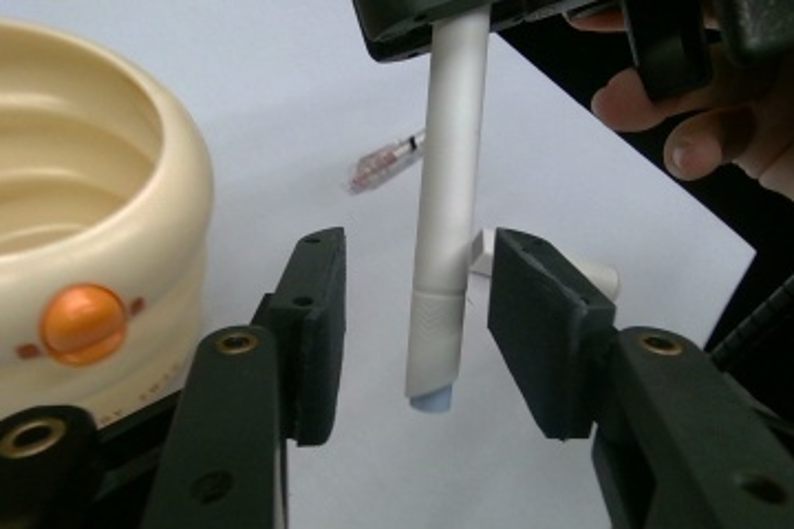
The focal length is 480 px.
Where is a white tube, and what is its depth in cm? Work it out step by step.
Location: (459, 38)
Opposite edges: (419, 206), (472, 210)
Size in the image = sqrt((472 - 419)^2 + (210 - 206)^2) = 53 px
Actual size ≈ 1.2 cm
Depth = focal length * actual size / size in the image = 480 * 1.2 / 53 = 10.9 cm
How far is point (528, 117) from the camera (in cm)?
40.5
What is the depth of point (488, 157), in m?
0.349
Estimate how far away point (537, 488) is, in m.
0.216
